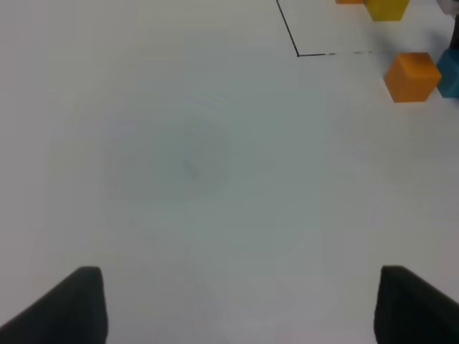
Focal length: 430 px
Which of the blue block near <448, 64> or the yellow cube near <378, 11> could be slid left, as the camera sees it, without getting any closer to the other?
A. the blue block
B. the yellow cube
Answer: B
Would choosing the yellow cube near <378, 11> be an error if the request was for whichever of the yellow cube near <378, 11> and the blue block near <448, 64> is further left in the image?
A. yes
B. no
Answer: B
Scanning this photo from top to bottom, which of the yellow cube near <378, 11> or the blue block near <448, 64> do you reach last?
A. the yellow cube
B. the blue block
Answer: B
